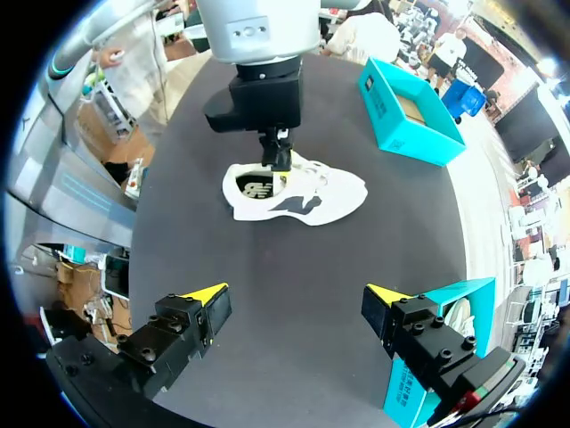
Is it the shoe near 307,192 or the spot at pixel 236,147 that's closer to the camera? Answer in JSON. Answer: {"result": "shoe near 307,192"}
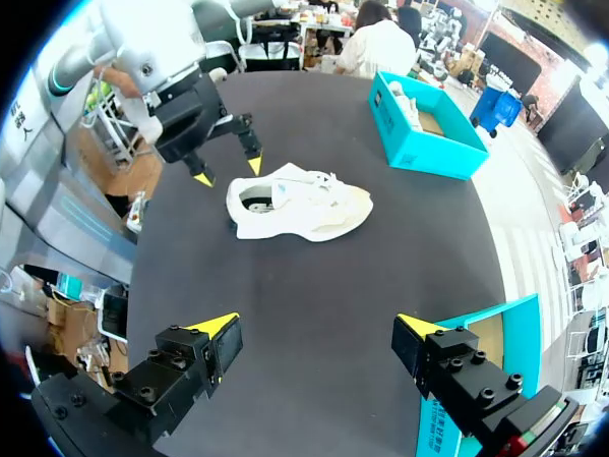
Is it the spot at pixel 320,238 or the shoe near 299,204 that's closer to the camera? Answer in JSON. Answer: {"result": "shoe near 299,204"}
